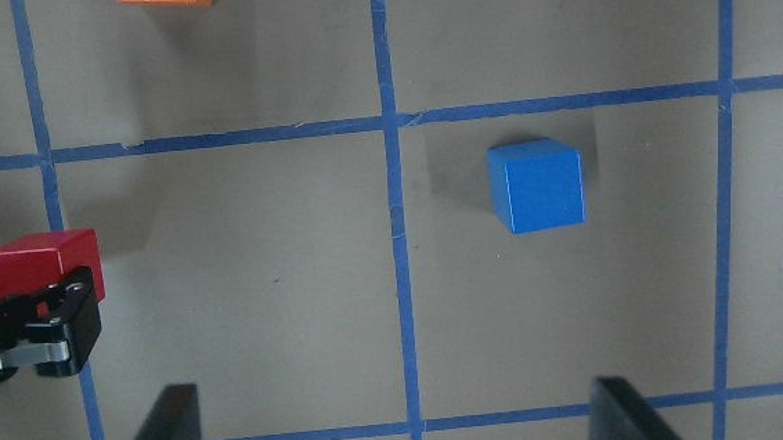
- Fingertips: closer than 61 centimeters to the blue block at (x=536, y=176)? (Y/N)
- Y
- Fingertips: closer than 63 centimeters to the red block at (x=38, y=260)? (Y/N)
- Y
